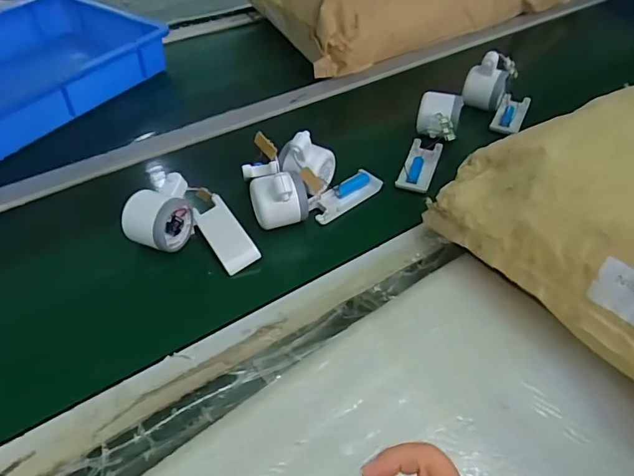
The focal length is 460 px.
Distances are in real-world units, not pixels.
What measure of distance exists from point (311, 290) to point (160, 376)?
160 mm

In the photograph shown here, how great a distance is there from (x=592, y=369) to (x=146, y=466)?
366mm

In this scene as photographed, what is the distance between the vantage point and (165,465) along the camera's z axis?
34.4cm

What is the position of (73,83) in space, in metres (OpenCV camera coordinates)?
(-0.355, -0.225, 0.675)

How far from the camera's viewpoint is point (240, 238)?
1.632 feet

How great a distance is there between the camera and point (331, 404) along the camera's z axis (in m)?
0.375

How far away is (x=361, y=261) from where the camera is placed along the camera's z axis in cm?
49.4

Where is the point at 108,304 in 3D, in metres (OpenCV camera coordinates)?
(-0.361, 0.116, 0.805)

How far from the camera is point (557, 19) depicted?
948 millimetres

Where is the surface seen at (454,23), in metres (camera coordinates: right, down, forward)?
(0.238, -0.372, 0.805)

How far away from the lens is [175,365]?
16.05 inches

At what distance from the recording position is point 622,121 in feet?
1.299

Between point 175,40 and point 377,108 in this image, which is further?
point 175,40

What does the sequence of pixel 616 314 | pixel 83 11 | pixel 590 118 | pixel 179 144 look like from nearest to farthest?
pixel 616 314, pixel 590 118, pixel 179 144, pixel 83 11

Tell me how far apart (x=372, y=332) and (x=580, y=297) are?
171mm

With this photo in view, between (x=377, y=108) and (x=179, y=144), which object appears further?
(x=377, y=108)

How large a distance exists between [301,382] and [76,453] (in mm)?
180

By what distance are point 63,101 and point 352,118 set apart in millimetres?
440

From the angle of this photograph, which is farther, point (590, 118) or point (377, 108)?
point (377, 108)

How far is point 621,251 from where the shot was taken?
34.9cm

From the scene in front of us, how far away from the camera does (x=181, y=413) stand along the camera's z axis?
1.240ft

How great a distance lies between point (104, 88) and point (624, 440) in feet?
2.517

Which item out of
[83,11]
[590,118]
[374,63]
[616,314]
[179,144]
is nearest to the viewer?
[616,314]
